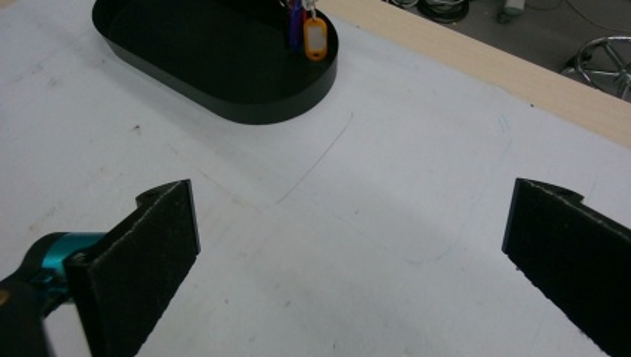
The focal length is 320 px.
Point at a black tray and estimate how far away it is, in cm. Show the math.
Position in the image: (207, 45)
Endpoints: (127, 61), (335, 61)
Size in the image = 335 − 127 = 208 px
Actual size ≈ 22.2 cm
Depth = focal length × actual size / size in the image = 320 × 22.2 / 208 = 34.2 cm
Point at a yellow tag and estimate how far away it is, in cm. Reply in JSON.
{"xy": [316, 46], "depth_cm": 33.1}
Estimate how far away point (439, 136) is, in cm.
29.8
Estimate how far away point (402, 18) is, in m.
0.407
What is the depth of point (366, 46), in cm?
35.7
